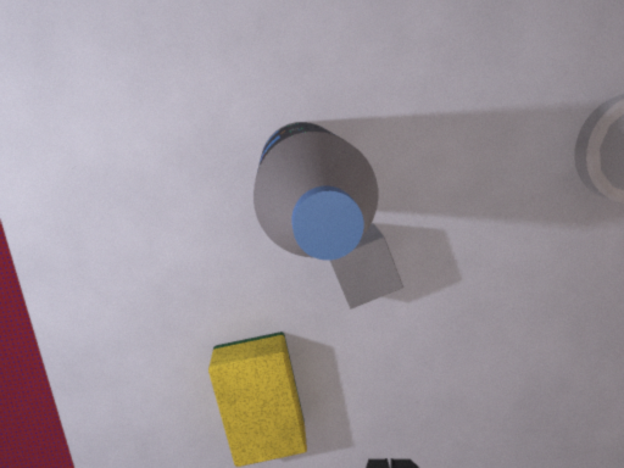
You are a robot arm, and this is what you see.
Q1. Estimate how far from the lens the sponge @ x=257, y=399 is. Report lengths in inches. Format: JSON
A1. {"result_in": 16.7}

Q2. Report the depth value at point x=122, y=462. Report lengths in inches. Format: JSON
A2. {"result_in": 18.7}

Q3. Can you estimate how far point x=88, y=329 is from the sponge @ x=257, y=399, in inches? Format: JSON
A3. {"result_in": 6.2}

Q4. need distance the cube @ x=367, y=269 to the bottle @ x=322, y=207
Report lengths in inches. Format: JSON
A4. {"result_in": 7.6}

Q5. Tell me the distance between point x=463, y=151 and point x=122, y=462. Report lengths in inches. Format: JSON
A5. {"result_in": 16.4}

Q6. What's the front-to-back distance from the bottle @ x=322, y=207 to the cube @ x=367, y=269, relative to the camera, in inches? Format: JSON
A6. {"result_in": 7.2}

